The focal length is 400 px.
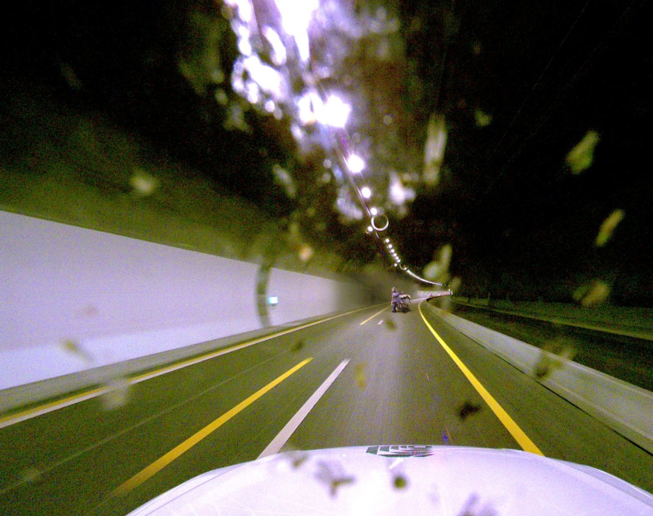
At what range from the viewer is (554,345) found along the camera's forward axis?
1040 centimetres

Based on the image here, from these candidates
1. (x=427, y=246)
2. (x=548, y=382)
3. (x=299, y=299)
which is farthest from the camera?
(x=427, y=246)

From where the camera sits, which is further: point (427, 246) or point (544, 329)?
point (427, 246)

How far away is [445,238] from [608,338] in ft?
111

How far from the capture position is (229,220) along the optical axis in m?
15.3

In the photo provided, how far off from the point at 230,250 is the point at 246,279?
8.17ft

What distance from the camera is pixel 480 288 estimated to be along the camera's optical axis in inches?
2079

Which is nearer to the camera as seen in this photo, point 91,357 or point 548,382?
point 548,382

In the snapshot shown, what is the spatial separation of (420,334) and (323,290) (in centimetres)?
2000

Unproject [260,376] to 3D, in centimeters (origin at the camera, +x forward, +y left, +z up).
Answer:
(772, 119, -222)

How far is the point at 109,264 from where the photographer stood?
1048 centimetres

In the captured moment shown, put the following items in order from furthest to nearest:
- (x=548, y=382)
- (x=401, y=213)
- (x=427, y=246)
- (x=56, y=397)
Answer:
1. (x=427, y=246)
2. (x=401, y=213)
3. (x=56, y=397)
4. (x=548, y=382)

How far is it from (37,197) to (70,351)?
3072 mm

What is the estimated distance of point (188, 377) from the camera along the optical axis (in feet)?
26.3

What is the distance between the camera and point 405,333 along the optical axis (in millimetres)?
15333

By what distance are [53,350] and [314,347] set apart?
230 inches

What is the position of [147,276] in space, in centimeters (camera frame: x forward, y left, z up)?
(1196, 475, -54)

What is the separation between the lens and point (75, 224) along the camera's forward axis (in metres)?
9.39

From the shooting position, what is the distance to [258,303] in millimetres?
19997

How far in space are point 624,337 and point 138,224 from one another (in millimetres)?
14616

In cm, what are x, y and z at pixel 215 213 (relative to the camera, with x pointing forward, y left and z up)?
(1411, 348, 140)

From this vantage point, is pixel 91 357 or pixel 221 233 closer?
pixel 91 357

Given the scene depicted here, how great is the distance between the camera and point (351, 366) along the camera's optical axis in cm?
841
